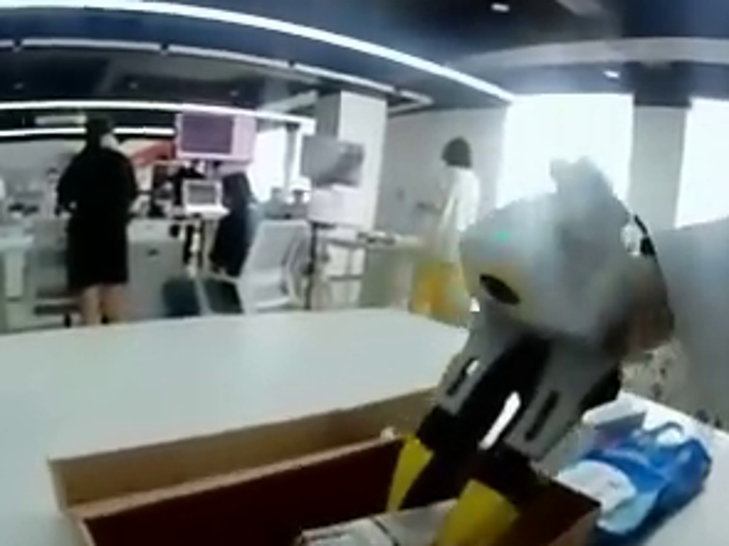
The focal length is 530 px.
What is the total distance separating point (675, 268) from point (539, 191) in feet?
0.31

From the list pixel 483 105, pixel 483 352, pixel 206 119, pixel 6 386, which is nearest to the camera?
pixel 483 352

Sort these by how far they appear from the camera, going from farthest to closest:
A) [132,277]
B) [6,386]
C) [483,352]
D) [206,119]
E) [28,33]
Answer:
[28,33] > [206,119] > [132,277] > [6,386] > [483,352]

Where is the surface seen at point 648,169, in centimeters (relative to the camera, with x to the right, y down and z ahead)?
(271.3, -113.3, 447.8)

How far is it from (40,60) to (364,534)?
6.08 m

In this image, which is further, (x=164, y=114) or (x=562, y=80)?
(x=164, y=114)

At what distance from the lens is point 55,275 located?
2671 mm

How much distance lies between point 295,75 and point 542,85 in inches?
112.55

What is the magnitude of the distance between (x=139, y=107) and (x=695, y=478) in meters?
6.67

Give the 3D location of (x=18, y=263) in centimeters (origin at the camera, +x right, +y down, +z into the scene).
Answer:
(-206.8, -16.8, 265.6)

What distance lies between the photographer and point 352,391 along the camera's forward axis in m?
0.73

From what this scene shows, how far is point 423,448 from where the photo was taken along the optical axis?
10.23 inches

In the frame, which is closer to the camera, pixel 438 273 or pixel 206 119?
pixel 206 119

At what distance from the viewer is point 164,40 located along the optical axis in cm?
467.0

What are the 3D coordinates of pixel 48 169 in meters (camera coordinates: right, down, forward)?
(-3.760, -1.449, 5.417)

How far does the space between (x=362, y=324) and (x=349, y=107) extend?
18.303ft

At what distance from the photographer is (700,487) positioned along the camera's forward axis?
0.50 meters

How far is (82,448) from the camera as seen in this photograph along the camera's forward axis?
0.47 meters

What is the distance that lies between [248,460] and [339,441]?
3.93 inches

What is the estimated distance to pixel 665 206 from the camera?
430.1 cm

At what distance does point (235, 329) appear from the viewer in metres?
1.02

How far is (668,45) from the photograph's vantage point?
11.313ft

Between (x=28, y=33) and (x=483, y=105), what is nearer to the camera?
(x=28, y=33)
